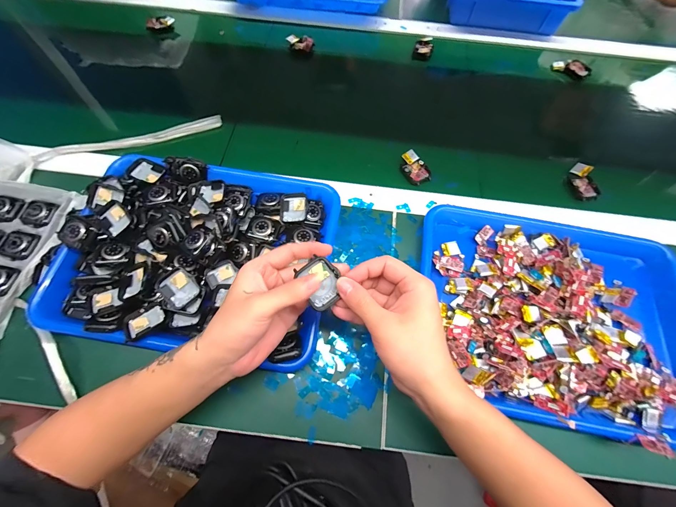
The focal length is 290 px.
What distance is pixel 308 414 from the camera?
32.0 cm

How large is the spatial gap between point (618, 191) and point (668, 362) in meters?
1.047

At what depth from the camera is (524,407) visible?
1.027 ft

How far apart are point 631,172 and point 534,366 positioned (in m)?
1.188

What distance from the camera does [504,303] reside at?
1.121 ft

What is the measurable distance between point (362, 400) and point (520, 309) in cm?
21.4

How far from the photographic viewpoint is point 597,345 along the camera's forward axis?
1.078 ft

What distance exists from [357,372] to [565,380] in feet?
0.757

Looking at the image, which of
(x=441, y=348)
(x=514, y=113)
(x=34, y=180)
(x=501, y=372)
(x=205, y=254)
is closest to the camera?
(x=441, y=348)

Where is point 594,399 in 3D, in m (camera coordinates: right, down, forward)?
(0.289, 0.164, 0.322)

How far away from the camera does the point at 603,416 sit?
0.323 meters

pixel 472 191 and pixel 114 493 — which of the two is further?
pixel 114 493

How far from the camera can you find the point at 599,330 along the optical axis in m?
0.338

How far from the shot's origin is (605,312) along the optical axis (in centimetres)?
36.0

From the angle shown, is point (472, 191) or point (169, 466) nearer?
point (472, 191)

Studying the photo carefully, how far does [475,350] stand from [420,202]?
0.217 metres

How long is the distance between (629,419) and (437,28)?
714 mm

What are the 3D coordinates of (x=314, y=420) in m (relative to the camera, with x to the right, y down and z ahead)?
(-0.026, 0.186, 0.319)

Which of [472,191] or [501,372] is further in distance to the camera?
[472,191]

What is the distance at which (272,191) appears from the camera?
1.381 feet

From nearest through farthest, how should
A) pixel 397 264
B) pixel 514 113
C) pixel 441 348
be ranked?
pixel 441 348, pixel 397 264, pixel 514 113

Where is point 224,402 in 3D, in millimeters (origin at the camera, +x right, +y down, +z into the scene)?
(-129, 169, 325)

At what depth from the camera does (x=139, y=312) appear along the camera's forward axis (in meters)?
0.332
